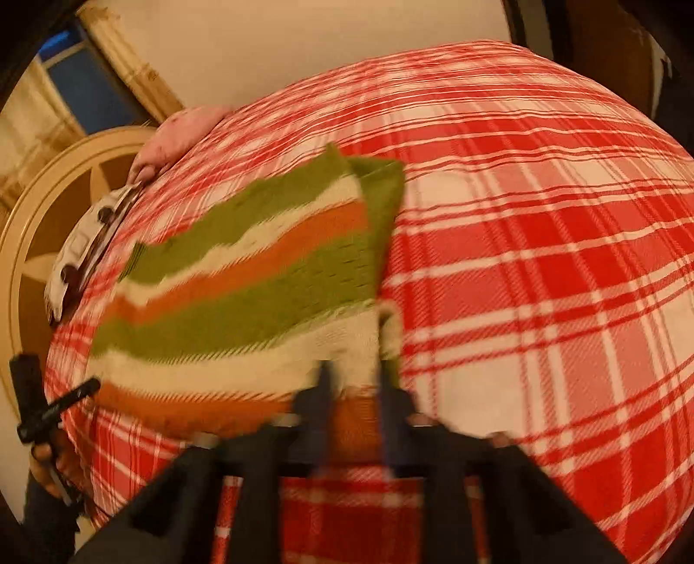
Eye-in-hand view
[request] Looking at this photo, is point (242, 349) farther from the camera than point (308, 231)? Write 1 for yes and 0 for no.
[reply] 0
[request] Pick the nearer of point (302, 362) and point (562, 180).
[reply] Point (302, 362) is closer.
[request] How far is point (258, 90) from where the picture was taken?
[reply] About 132.4 centimetres from the camera.
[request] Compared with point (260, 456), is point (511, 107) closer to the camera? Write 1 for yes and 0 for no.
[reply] 0
